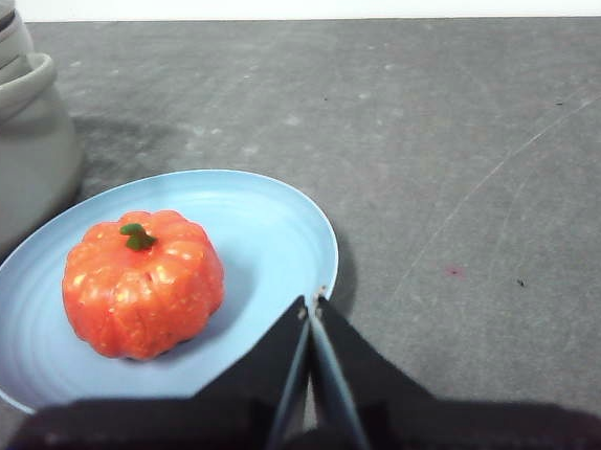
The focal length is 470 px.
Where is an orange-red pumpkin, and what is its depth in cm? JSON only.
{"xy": [142, 282], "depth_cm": 22.0}
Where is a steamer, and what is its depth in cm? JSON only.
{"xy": [8, 155], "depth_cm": 27.8}
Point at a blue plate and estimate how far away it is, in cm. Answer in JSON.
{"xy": [272, 228], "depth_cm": 32.0}
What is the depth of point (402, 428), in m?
0.053
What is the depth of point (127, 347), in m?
0.225
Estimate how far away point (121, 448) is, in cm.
5.2
